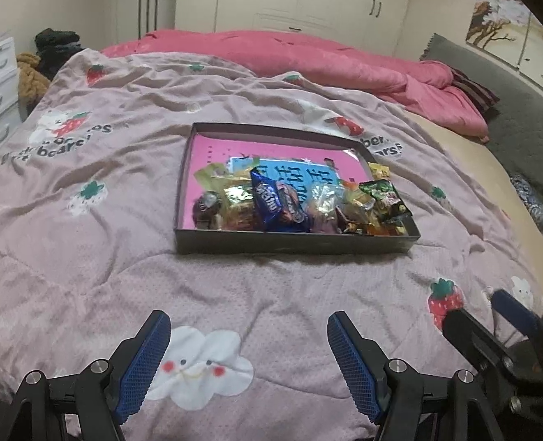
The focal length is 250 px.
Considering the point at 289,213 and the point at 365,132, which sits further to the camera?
the point at 365,132

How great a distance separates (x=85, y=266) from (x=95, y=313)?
0.053m

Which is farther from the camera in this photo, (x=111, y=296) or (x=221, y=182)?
(x=221, y=182)

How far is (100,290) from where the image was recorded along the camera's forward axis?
0.190m

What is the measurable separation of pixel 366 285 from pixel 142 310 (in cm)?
23.1

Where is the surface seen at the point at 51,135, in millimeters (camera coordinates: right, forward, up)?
(-394, 316, 174)

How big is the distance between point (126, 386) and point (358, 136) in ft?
1.759

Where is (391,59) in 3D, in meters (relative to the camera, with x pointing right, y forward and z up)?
(0.746, 1.200, 0.999)

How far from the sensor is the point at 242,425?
153 millimetres

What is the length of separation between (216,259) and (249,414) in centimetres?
15.1

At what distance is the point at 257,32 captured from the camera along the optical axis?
1.026 metres

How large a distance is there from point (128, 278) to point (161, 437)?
146 mm

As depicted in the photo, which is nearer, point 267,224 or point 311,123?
point 267,224

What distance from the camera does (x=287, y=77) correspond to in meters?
0.604

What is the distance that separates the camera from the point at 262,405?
16.7 cm

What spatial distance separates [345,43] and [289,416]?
303.7 centimetres

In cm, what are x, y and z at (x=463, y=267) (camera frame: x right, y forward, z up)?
(29.2, 29.7, -6.0)

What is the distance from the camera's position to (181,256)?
0.786 ft

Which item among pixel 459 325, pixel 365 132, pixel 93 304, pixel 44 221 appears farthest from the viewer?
pixel 365 132

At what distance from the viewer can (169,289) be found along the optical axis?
210mm

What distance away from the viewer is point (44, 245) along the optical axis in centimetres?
19.9

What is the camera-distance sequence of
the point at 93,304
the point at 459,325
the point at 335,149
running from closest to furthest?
the point at 459,325, the point at 93,304, the point at 335,149

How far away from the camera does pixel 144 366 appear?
0.074 meters
